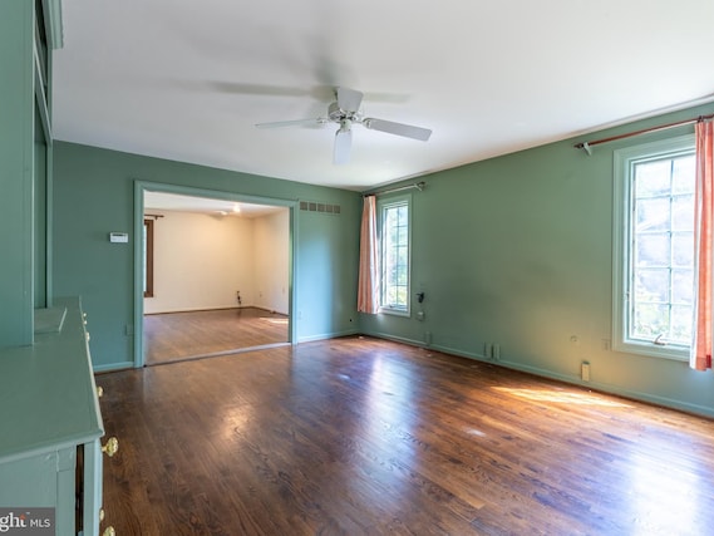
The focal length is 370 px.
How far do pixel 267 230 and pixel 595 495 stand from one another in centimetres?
858

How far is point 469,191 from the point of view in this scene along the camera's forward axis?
15.5 feet

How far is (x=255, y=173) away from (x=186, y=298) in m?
5.30

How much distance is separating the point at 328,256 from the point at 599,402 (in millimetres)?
4123

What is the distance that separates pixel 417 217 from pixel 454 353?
2.02 metres

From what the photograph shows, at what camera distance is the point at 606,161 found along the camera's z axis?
3426mm

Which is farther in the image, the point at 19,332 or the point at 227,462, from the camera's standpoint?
the point at 227,462

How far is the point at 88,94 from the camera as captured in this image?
288 cm

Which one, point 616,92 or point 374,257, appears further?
point 374,257

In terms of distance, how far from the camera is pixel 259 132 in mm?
3623

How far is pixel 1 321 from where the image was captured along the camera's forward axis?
3.64ft

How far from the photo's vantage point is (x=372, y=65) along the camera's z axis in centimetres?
242

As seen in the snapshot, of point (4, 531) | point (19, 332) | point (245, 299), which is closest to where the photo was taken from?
point (4, 531)

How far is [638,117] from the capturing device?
3.16 metres

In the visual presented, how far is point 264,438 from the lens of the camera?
261 centimetres

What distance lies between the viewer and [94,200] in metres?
4.22

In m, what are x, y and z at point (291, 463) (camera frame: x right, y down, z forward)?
(-0.40, 1.21, 2.28)

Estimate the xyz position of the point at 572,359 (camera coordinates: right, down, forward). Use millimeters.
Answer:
(2216, 936, 3685)

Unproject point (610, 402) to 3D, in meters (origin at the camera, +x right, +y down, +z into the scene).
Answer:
(2.28, 1.21, 3.22)

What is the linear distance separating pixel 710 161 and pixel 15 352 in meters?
4.22

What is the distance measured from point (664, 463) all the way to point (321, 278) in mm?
4650

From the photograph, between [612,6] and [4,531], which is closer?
[4,531]

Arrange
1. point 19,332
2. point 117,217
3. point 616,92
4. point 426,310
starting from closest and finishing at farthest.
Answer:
point 19,332 < point 616,92 < point 117,217 < point 426,310
